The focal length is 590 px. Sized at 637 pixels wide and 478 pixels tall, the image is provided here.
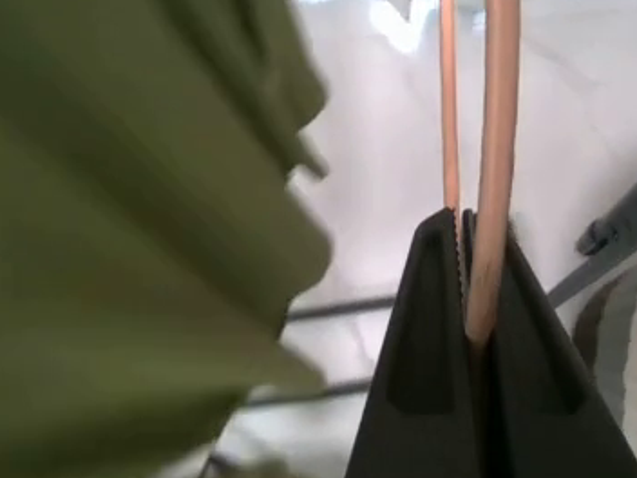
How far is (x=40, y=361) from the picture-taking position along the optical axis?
259mm

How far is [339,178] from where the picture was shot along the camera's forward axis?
114.3 cm

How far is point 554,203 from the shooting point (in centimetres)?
106.6

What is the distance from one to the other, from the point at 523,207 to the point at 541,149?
0.418 ft

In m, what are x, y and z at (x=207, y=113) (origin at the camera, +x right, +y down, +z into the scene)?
(-0.066, -0.077, 0.374)

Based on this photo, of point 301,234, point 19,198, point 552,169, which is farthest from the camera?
point 552,169

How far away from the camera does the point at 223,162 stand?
395mm

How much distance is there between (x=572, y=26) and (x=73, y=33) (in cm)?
114.3

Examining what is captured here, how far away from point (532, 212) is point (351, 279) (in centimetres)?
36.7

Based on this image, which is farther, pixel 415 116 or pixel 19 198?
pixel 415 116

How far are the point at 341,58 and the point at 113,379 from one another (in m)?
1.021

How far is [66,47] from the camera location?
263 millimetres

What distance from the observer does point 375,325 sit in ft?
3.451

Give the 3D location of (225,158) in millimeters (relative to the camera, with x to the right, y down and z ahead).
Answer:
(-59, -53, 398)

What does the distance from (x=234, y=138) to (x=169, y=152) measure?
8.0 cm

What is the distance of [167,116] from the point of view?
0.333 meters

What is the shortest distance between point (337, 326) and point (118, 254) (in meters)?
0.788

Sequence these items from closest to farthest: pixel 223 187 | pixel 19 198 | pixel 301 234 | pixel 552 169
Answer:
pixel 19 198 < pixel 223 187 < pixel 301 234 < pixel 552 169

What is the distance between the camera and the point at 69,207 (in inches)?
10.70

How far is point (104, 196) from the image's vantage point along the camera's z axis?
29.9cm

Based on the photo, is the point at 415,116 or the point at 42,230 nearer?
the point at 42,230

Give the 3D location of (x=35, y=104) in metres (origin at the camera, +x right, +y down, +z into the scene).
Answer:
(-0.113, -0.054, 0.256)

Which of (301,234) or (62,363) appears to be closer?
(62,363)
